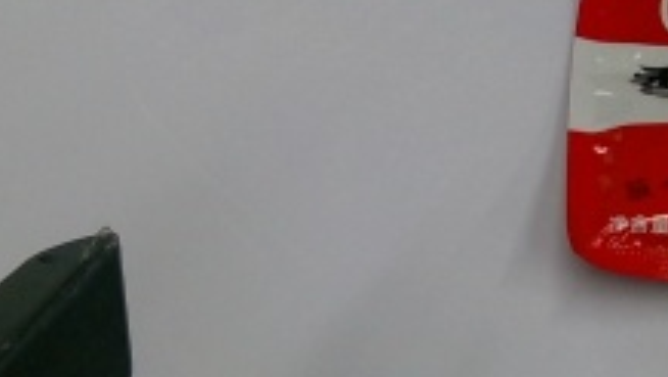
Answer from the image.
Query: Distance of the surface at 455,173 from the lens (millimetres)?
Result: Measured from the camera, the surface at 455,173 is 250 mm away.
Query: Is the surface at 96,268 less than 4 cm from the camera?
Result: Nope
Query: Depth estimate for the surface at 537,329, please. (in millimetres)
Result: Seen from the camera, the surface at 537,329 lies at a depth of 210 mm.
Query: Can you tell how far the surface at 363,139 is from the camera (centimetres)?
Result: The estimated depth of the surface at 363,139 from the camera is 26 cm.
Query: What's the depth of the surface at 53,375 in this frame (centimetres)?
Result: The camera is separated from the surface at 53,375 by 7 cm.
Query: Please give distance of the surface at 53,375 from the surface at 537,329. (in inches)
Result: The surface at 53,375 and the surface at 537,329 sit about 7 in from each other.
